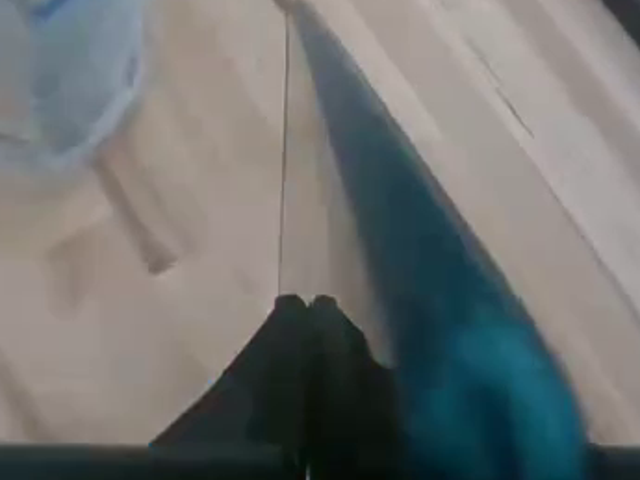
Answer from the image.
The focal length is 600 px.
Input: which one closer to camera, the spot at [91, 82] or the spot at [286, 367]?
Output: spot at [286, 367]
Input: which one closer to camera, the spot at [498, 151] or the spot at [56, 195]?
Output: spot at [56, 195]
Input: how far the spot at [498, 151] from the spot at [56, 195]
[mm] Leave out the unit.
Output: 231
